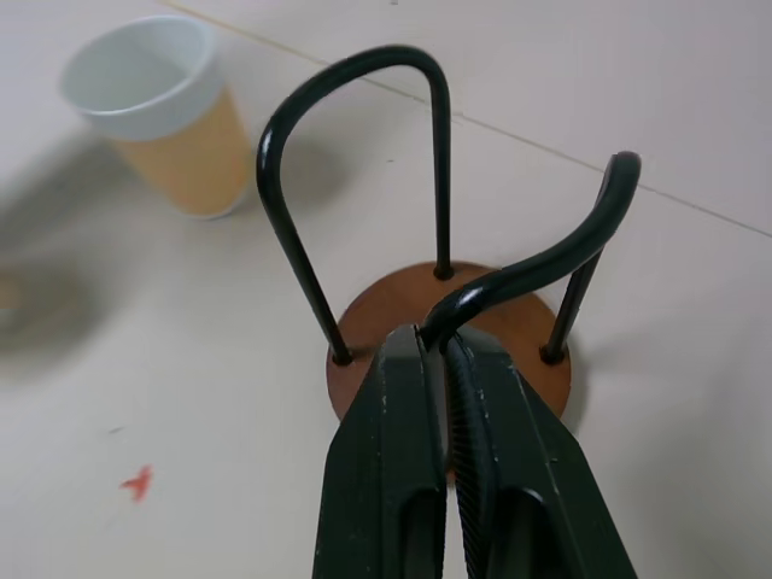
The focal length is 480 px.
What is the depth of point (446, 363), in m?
0.086
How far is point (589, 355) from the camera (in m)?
0.218
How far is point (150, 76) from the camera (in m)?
0.254
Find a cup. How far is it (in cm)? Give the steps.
Location: (194, 127)
Opposite edges: (126, 158), (218, 66)
Apparent size = sqrt((218 - 126)^2 + (158 - 66)^2) = 130 px
True size ≈ 6.4 cm
Depth = focal length * true size / apparent size = 480 * 6.4 / 130 = 23.6 cm
